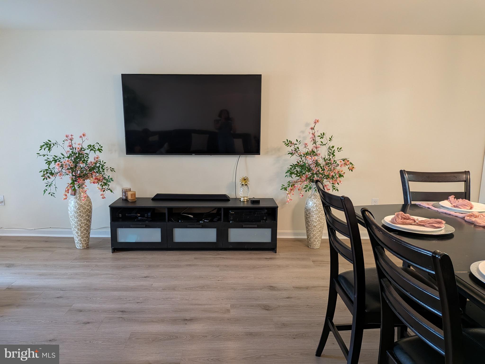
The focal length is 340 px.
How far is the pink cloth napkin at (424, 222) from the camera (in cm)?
163.0
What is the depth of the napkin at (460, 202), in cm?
200.3
